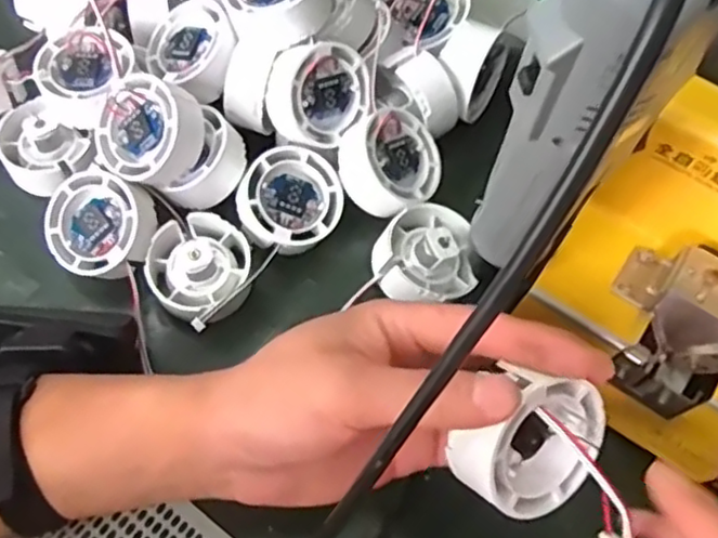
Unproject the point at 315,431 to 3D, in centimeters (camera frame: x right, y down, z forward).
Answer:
(-1.6, 5.5, 23.4)

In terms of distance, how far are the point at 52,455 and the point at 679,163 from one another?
0.882ft

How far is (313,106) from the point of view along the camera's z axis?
371mm

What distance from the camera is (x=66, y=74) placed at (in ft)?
1.214

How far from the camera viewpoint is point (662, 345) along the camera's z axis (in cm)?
30.5

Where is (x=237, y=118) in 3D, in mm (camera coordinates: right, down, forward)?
(-71, -85, 395)

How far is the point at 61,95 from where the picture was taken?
36.4 cm

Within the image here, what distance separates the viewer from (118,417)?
0.266 m

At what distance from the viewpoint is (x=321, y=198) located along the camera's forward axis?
14.89 inches

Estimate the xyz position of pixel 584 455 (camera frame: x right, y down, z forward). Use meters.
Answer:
(0.081, 0.069, 0.264)

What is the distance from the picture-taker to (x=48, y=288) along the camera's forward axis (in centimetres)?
36.3

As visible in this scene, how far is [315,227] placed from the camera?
0.373 m

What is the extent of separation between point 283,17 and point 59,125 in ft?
0.455

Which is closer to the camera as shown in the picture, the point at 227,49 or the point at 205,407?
the point at 205,407

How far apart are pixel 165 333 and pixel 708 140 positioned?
0.264m

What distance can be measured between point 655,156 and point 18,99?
0.335 m

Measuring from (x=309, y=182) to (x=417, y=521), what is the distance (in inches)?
7.15

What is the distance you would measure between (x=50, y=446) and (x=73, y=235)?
132mm

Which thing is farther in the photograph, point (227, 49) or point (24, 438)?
point (227, 49)

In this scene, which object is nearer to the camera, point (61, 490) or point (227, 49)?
point (61, 490)

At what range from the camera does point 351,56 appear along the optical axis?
1.238 ft
